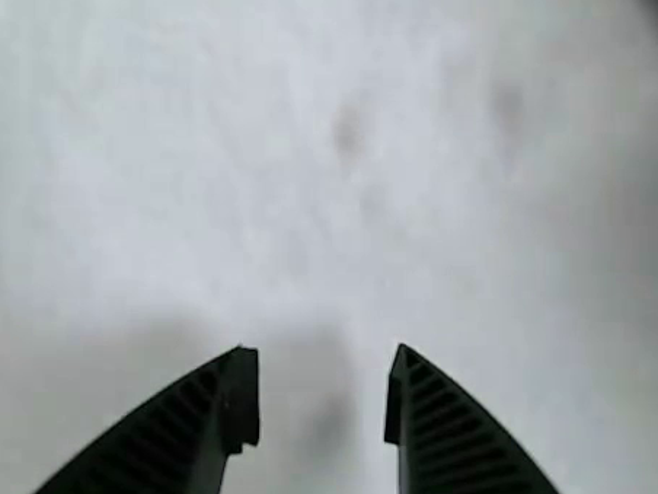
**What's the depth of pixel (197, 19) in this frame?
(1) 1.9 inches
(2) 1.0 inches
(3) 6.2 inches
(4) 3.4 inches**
(3)

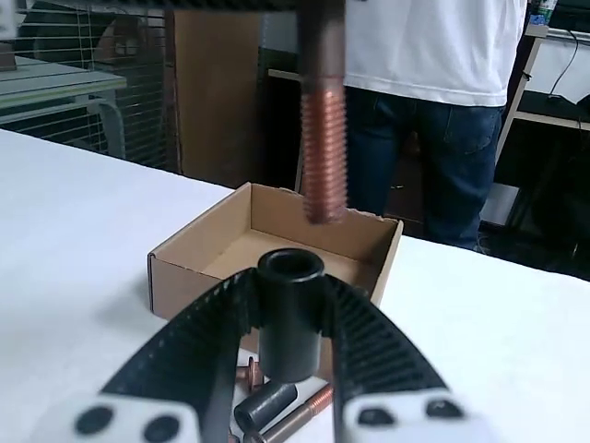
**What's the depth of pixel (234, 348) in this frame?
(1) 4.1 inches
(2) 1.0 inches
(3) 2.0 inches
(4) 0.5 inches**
(1)

